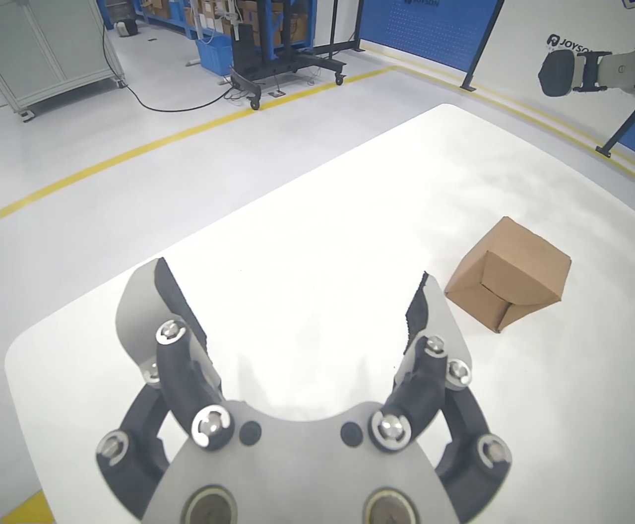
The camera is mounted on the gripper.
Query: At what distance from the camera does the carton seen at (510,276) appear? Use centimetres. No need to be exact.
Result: 23 cm
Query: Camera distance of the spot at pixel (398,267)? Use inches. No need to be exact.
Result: 12 in
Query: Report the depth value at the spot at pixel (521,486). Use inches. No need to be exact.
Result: 7 in
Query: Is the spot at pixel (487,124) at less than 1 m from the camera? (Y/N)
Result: Y
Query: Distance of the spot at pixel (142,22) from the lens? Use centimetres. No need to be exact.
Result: 383 cm
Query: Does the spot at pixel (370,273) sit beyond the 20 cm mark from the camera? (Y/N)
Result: Y
